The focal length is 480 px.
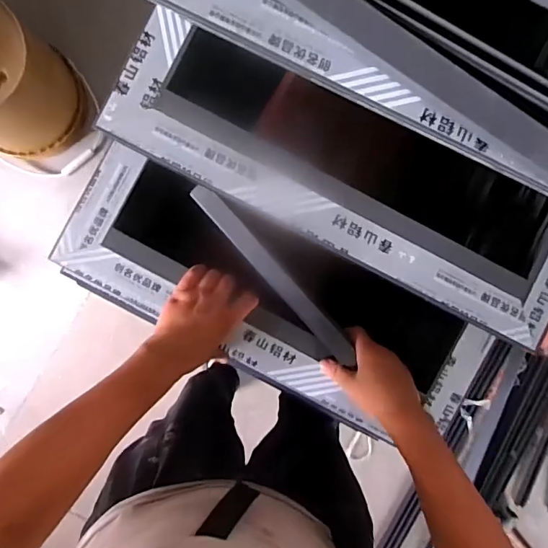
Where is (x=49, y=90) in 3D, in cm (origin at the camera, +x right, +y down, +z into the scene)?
(-57.1, -46.6, 121.5)

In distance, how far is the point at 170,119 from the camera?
50.7cm

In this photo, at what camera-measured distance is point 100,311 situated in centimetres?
136.5

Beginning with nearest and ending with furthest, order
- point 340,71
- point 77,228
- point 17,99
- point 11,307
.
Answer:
point 340,71
point 77,228
point 17,99
point 11,307

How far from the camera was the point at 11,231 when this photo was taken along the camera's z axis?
1.34m

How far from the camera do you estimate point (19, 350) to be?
1.36 meters

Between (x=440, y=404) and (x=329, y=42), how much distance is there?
0.45m

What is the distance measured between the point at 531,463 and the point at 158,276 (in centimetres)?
139.3

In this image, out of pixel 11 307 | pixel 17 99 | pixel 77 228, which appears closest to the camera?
pixel 77 228

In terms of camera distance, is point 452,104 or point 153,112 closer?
point 452,104

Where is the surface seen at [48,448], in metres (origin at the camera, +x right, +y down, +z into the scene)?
(-0.190, 0.147, 0.403)

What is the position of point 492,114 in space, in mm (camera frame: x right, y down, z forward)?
(197, -144, 432)

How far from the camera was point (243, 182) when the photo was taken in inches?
20.25

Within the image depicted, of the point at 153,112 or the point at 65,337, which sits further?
the point at 65,337

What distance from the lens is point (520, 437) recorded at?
144.6 cm

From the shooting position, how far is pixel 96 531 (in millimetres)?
514

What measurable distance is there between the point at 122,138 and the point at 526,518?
5.283ft

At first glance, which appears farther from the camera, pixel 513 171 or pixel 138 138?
pixel 138 138

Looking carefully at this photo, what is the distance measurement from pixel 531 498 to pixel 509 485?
0.08 m

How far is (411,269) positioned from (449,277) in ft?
0.15

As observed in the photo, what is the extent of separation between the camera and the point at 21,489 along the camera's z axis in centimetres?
37.7

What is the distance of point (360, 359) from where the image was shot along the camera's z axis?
1.848 feet

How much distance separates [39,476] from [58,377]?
107.3cm
